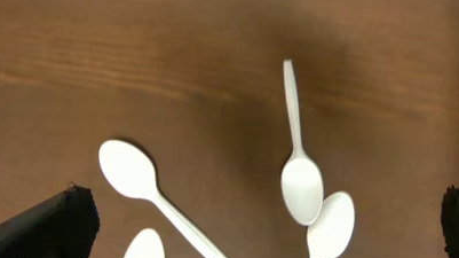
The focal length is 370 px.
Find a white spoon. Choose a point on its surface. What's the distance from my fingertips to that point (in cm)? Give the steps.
Where the fingertips would meet: at (261, 208), depth: about 9.5 cm
White spoon: at (332, 228), depth: about 32.5 cm
Ahead = object depth - fingertip depth = 32.5 - 9.5 = 23.0 cm
Right of the fingertips: about 6.0 cm
Down from the fingertips: about 9.9 cm
Straight-line distance = sqrt(ahead^2 + right^2 + down^2) = sqrt(23.0^2 + 6.0^2 + 9.9^2) = 25.7 cm
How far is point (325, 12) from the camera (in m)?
0.437
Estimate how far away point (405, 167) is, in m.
0.354
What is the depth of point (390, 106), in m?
0.384
